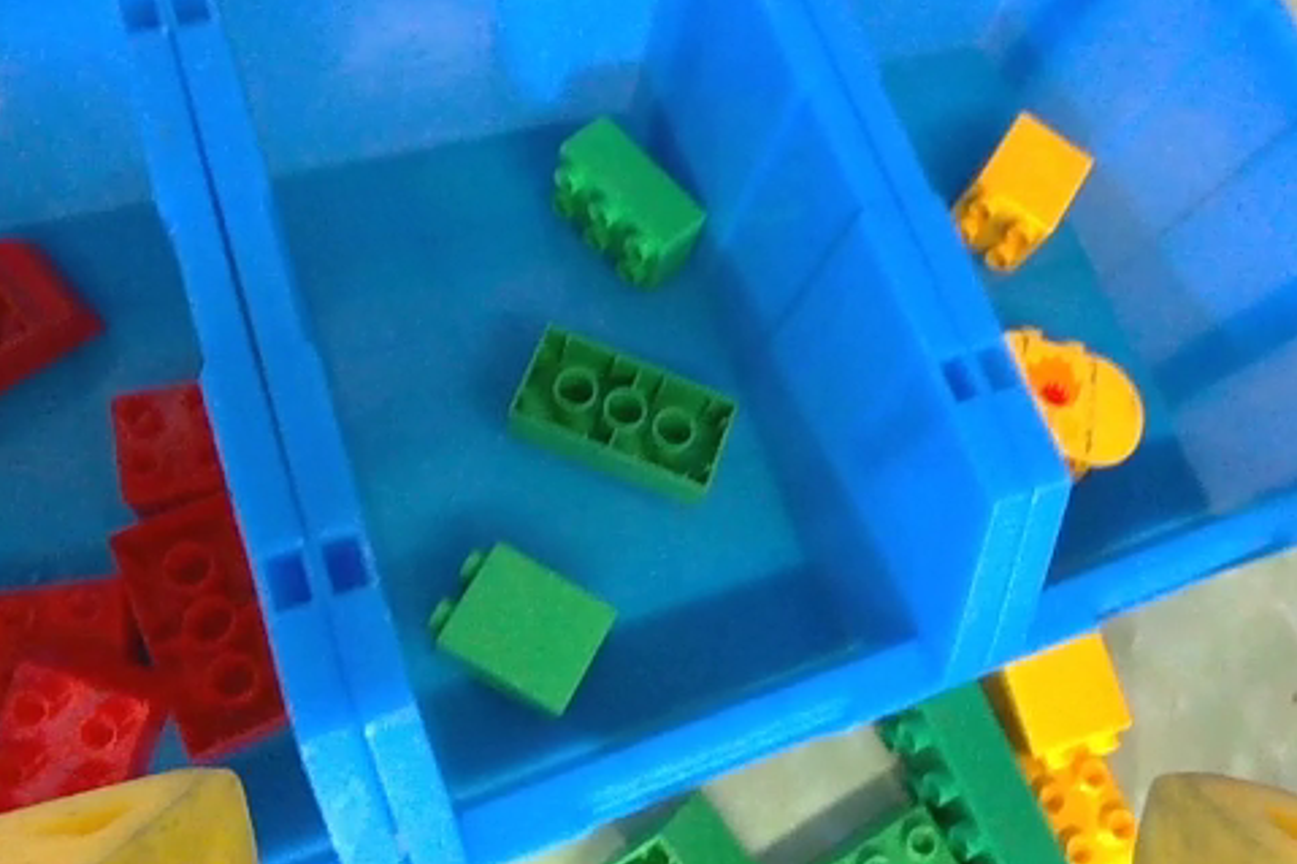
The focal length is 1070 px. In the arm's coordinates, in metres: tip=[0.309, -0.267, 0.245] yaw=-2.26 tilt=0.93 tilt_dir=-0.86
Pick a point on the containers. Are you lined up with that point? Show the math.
Containers: at (708, 106)
Where the gripper would land, going straight down: (529, 826)
Gap right in the image ~ 0.038 m
Gap up in the image ~ 0.205 m
Image right, in the arm's axes = (cos(yaw), sin(yaw)) = (cos(-2.26), sin(-2.26)) = (-0.636, -0.772)
Image up, in the arm's axes = (-sin(yaw), cos(yaw)) = (0.772, -0.636)
Move = gap right * image right + gap up * image up = 0.038 * (-0.636, -0.772) + 0.205 * (0.772, -0.636) = (0.134, -0.160) m
Goal = tip + move = (0.309, -0.267) + (0.134, -0.160) = (0.443, -0.427) m
Distance to move = sqrt(0.134**2 + (-0.160)**2) = 0.209 m
Lined up (within 0.02 m)? 0.209 >= 0.02, so no
